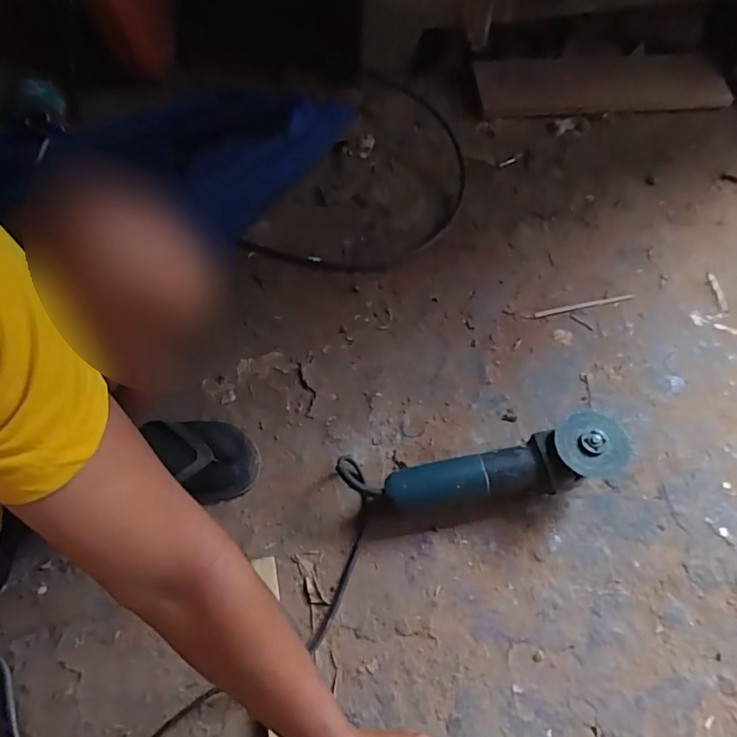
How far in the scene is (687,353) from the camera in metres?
0.726

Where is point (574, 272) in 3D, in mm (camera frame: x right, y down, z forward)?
(325, -152, 790)

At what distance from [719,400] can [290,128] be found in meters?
0.787

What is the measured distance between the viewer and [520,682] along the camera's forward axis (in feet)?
1.787

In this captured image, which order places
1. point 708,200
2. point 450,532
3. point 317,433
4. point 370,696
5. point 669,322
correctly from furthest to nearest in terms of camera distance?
point 708,200 → point 669,322 → point 317,433 → point 450,532 → point 370,696

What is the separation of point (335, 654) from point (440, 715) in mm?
128

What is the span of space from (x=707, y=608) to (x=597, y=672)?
0.505 ft

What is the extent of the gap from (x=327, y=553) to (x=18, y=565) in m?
0.377

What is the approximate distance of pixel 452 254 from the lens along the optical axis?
82.2 centimetres

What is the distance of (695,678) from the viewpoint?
54.6cm

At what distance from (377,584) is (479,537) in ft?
0.454

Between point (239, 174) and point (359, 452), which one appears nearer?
point (359, 452)

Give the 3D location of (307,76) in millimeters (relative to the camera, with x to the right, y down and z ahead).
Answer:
(-110, -523, 897)

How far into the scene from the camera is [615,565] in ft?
1.956

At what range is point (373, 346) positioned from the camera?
749 mm

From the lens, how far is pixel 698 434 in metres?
0.670

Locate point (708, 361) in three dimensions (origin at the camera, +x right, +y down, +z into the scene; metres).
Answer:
(0.488, -0.009, 0.718)

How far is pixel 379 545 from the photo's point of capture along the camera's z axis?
617 millimetres

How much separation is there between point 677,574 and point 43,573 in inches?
29.83

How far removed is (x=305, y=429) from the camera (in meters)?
0.692

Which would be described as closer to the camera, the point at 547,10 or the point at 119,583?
the point at 119,583

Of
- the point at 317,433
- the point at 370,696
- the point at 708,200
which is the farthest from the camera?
the point at 708,200

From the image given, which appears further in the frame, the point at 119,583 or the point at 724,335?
the point at 724,335
